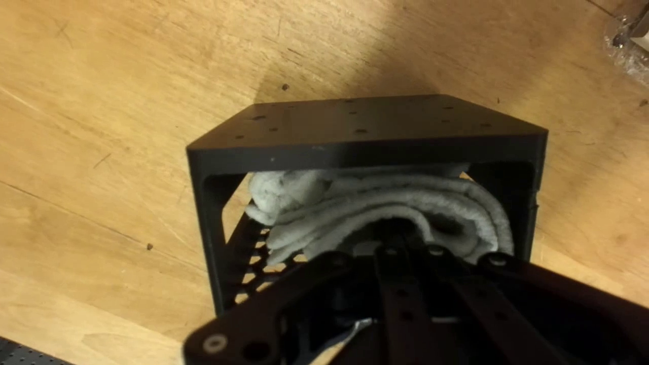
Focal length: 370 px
I'm trying to figure out how much farther back the point at column 185, row 254 is than the point at column 307, row 134. Any idea? 5.9 inches
Which is nearer to the camera, would you say: the point at column 586, row 299 or the point at column 433, row 239? the point at column 586, row 299
Now determine: the box at column 365, row 154 or the point at column 586, row 229, which is farther from the camera? the point at column 586, row 229
